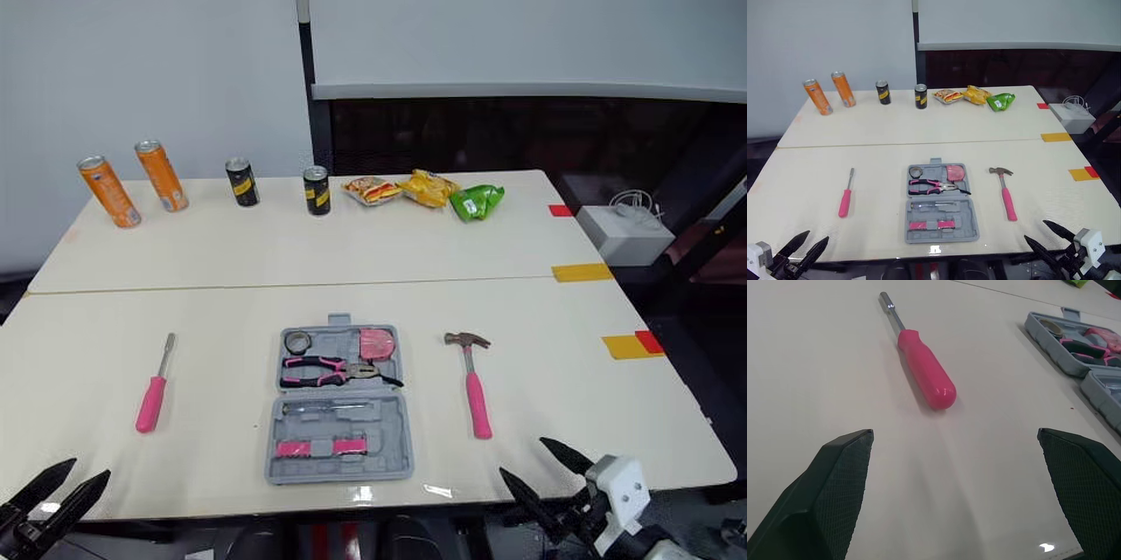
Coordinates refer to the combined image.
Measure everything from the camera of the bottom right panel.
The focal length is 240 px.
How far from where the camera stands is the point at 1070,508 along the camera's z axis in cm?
7.7

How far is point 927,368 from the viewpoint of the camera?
0.174 meters

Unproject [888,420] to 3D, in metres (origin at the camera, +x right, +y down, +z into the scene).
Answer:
(-0.029, 0.000, 0.155)

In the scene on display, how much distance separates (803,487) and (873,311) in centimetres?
21.6

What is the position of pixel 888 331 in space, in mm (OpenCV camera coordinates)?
(-42, -81, 221)

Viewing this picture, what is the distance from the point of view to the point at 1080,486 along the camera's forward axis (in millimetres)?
72

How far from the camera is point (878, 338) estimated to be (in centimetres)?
21.0

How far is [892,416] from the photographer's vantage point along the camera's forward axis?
159 mm

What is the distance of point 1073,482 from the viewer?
0.250ft

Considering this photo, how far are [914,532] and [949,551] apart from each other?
0.063 ft

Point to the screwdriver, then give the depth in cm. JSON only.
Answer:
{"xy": [922, 372], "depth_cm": 17.3}

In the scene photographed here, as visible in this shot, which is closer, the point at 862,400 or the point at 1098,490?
the point at 1098,490

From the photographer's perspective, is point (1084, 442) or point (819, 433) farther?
point (819, 433)

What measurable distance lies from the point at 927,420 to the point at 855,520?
9.6 cm

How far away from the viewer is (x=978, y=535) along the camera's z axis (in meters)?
0.126

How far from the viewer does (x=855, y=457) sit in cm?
8.0

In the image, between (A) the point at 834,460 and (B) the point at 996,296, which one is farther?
(B) the point at 996,296

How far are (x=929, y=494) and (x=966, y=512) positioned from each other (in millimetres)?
22
